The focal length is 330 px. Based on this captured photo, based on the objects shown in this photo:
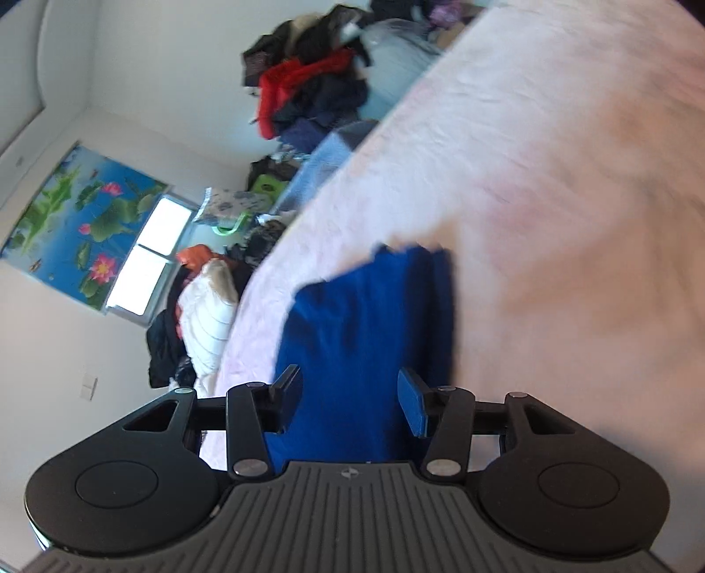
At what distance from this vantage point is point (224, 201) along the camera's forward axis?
89.95 inches

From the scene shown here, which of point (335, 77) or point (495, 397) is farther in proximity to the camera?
point (335, 77)

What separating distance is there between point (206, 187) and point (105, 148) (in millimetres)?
1105

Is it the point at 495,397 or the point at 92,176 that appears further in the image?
the point at 92,176

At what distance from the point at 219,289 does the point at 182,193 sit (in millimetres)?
2103

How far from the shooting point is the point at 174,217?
2.414 meters

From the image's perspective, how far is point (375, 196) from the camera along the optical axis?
0.409m

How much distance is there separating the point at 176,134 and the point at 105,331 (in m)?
1.856

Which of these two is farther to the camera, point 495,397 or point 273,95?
point 273,95

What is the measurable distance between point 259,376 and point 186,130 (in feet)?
9.240

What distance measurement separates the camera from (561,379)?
5.16 inches

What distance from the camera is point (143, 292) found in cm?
210.8

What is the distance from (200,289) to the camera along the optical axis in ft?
3.162

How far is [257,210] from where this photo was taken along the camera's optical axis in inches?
90.47

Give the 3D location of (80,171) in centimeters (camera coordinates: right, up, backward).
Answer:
(-227.9, 104.2, -194.0)

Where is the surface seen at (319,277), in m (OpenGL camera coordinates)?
(-0.041, 0.024, -0.462)

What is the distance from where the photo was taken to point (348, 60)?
1.400m
